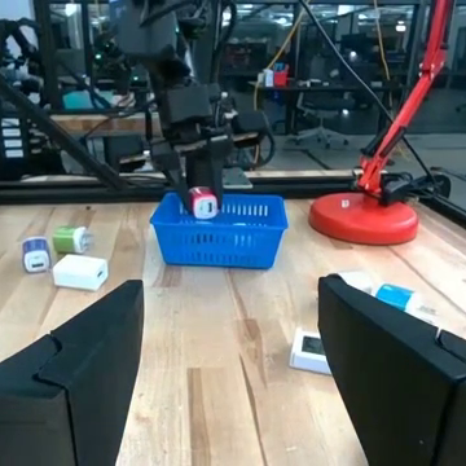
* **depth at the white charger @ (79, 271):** 44 cm.
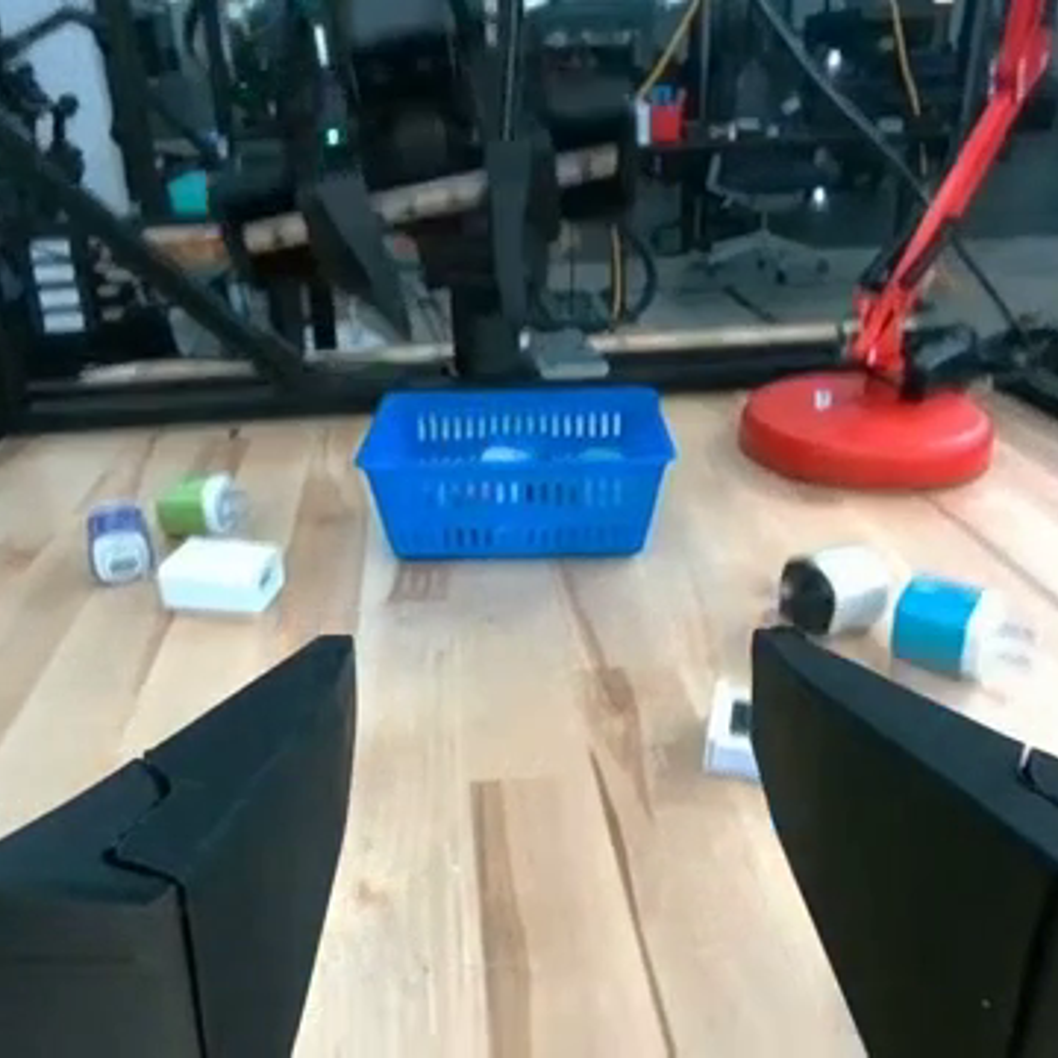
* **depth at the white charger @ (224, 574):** 44 cm.
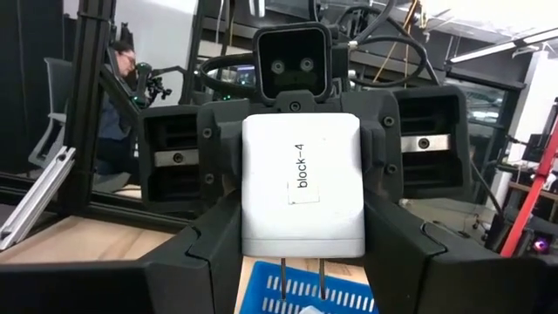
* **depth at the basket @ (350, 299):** 30 cm.
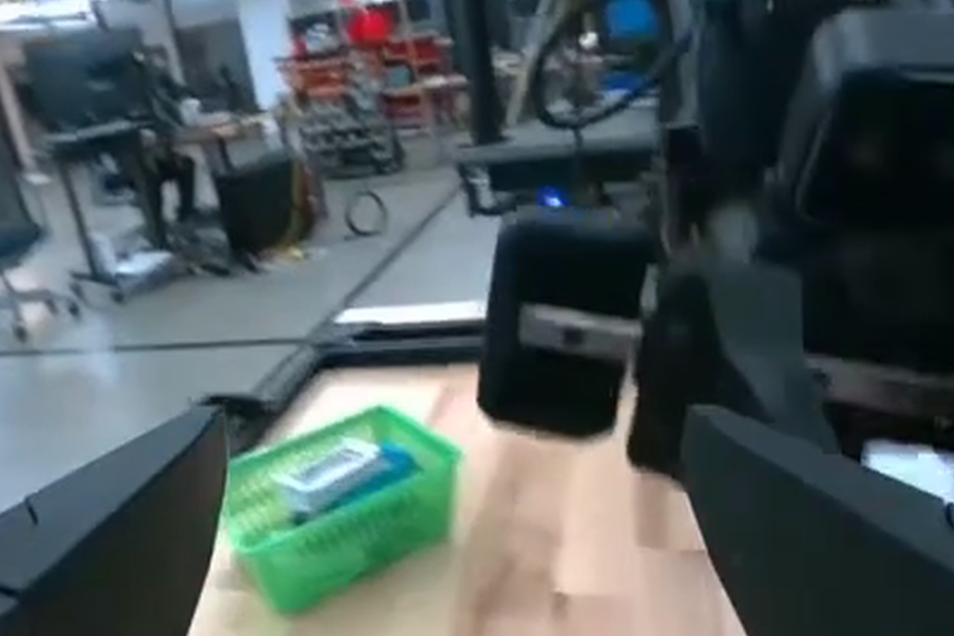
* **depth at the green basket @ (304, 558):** 45 cm.
